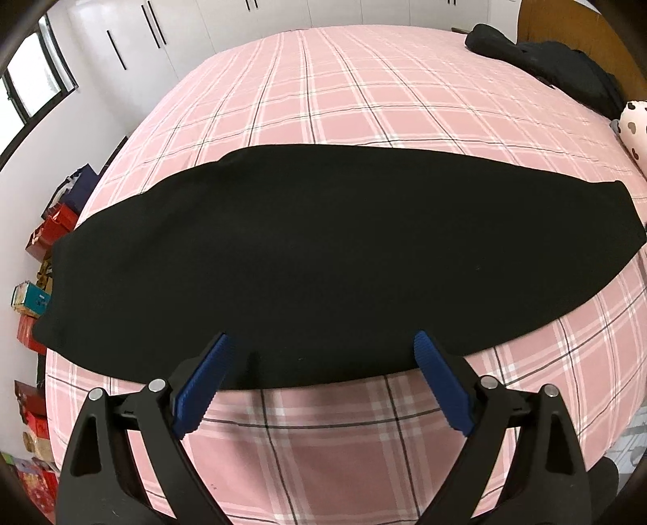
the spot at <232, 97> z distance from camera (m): 0.401
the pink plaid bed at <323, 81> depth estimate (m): 0.387
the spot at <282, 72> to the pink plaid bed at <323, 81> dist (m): 0.138
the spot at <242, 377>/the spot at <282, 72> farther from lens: spot at <282, 72>
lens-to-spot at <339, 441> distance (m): 0.134
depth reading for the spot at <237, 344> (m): 0.165
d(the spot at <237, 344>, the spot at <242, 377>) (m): 0.025
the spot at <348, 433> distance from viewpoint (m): 0.136
